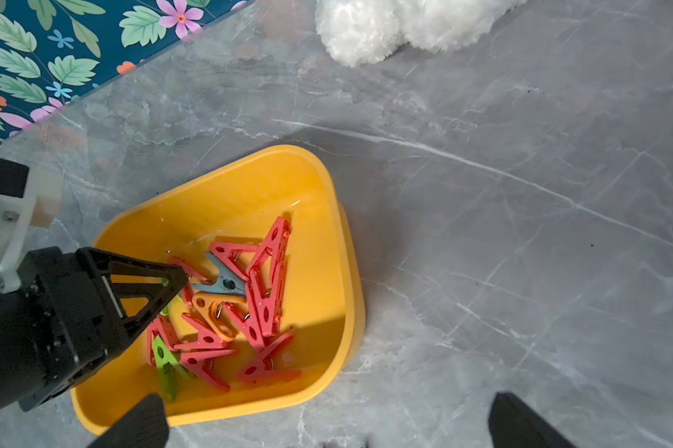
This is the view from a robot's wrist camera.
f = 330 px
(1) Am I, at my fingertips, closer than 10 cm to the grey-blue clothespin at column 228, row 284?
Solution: no
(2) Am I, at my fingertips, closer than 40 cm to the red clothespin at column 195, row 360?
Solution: yes
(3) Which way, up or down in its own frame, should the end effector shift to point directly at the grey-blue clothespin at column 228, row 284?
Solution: down
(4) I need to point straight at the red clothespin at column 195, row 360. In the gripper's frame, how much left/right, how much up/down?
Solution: left by 11.0 cm; down by 14.2 cm
